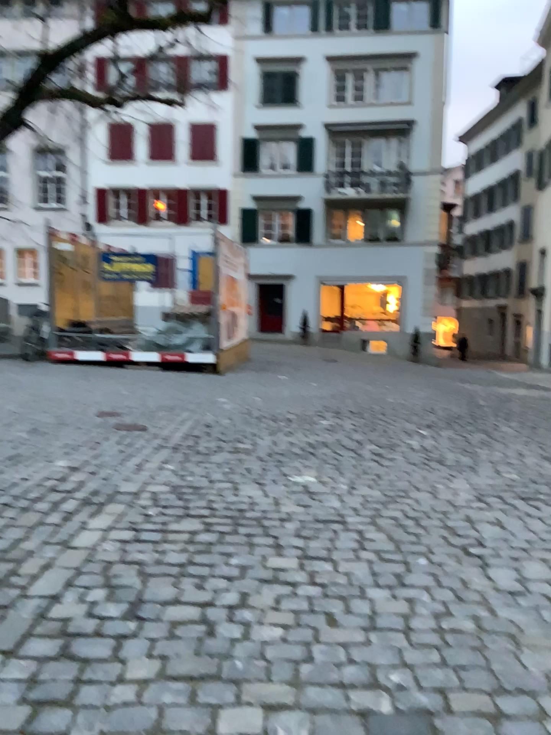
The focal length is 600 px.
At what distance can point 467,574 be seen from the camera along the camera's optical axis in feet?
9.35

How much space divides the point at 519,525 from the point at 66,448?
10.7 ft

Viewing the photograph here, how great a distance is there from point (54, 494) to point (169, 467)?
35.1 inches

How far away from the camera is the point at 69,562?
2828mm

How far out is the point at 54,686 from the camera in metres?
1.93

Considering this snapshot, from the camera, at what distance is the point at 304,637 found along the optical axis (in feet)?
7.36

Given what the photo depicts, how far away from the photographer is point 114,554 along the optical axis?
2930 millimetres

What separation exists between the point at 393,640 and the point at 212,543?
45.5 inches

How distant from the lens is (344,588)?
266cm

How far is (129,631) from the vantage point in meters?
2.26

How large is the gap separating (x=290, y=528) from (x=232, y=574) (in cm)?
65

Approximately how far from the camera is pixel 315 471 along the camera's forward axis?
451 cm

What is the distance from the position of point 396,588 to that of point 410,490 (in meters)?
1.49

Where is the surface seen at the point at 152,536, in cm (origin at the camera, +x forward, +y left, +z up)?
(315, 64, -93)

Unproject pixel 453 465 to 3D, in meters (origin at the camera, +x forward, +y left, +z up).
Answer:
(4.75, -1.41, -0.83)

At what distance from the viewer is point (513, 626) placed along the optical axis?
2385 millimetres

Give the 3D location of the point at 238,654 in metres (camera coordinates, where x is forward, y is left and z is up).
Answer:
(2.12, 0.13, -1.04)
